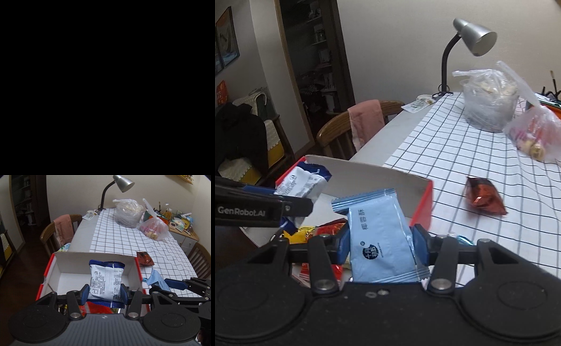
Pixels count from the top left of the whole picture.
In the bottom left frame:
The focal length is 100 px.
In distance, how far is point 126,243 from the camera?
0.552m

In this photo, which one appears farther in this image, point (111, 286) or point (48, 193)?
point (48, 193)

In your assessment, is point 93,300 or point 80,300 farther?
point 93,300

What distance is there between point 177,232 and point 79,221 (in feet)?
3.213

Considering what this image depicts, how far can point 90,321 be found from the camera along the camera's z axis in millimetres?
54

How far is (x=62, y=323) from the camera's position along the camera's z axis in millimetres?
48

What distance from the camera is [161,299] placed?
77 millimetres

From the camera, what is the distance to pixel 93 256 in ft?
1.043

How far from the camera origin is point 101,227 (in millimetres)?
646

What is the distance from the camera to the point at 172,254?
0.539 meters

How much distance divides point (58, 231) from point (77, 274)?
0.492 meters

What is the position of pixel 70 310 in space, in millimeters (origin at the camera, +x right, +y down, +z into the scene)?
(-25, 35, 64)

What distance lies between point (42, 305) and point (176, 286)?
0.216 meters

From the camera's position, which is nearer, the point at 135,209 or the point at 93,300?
the point at 93,300

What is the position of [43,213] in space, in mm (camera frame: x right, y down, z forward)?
(-1642, -1324, 2028)

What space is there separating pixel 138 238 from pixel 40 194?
2.638 metres

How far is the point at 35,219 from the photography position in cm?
210.2
